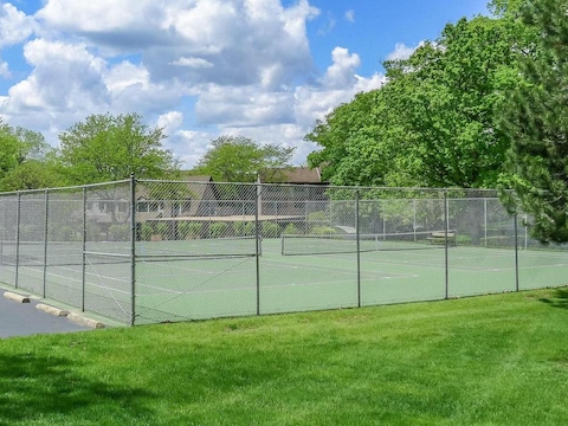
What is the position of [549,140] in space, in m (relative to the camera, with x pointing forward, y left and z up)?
(11.82, -4.78, 1.31)

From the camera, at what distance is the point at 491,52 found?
29017 mm

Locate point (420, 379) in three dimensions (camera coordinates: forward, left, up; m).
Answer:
(7.41, -1.55, -1.88)

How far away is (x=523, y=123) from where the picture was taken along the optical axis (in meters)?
12.2

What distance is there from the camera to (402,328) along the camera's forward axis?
10.3 metres

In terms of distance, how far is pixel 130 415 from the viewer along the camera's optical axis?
5.98 metres

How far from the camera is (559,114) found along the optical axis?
11.8m

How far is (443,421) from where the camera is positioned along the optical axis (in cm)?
592

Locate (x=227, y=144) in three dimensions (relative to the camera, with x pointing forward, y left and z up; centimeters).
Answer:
(6597, 571, 691)

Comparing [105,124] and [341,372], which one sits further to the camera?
[105,124]

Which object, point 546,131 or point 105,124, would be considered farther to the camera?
point 105,124

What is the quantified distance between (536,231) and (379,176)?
106 feet

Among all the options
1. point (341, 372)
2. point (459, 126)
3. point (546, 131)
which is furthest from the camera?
point (459, 126)

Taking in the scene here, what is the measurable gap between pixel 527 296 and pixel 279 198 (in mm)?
21805

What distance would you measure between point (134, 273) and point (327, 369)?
3.84m

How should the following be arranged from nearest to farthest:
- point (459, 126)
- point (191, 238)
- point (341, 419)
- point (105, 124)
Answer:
point (341, 419) → point (191, 238) → point (459, 126) → point (105, 124)

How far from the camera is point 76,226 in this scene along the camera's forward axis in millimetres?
18131

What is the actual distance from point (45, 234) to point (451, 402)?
31.8ft

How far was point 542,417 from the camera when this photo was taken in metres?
6.15

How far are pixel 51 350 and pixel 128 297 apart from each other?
17.2 feet

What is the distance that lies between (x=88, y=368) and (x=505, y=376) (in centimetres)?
489

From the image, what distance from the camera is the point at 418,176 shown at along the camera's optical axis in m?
33.8

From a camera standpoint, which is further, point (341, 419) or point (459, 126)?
point (459, 126)
